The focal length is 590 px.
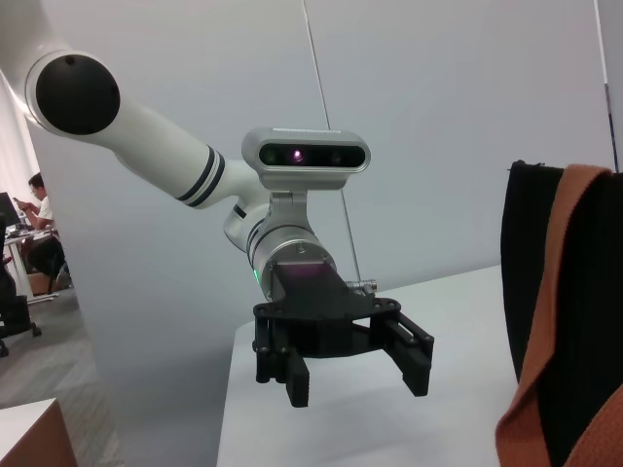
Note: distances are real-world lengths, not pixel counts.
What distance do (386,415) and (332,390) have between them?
0.259 feet

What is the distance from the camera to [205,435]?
85.1 cm

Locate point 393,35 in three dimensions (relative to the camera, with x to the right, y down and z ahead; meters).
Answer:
(0.100, -0.265, 0.787)

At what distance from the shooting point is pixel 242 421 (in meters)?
0.525

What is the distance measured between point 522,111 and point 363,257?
302mm

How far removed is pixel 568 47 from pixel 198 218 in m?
0.562

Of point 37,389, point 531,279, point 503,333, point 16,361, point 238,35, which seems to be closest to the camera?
point 531,279

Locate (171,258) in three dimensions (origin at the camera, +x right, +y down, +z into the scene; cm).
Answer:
(-19.9, 3.2, 80.2)

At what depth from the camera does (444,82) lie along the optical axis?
2.655ft

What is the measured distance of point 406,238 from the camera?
2.765 ft

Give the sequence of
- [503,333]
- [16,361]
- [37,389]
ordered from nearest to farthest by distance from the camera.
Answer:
[503,333], [37,389], [16,361]

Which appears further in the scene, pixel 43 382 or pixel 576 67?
pixel 43 382

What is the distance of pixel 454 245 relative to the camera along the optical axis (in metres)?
0.855

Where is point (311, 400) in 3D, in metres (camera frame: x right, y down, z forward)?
(-0.006, 0.151, 0.539)

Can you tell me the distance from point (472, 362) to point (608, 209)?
12.86 inches

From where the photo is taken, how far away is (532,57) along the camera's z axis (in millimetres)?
821

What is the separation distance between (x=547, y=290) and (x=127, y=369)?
675 millimetres

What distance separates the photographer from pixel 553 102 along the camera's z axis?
83.6 centimetres

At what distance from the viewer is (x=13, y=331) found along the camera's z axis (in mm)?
3261

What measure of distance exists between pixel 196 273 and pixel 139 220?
10.4 centimetres

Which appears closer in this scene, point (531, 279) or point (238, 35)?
point (531, 279)

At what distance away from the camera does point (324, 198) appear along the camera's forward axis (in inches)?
32.07
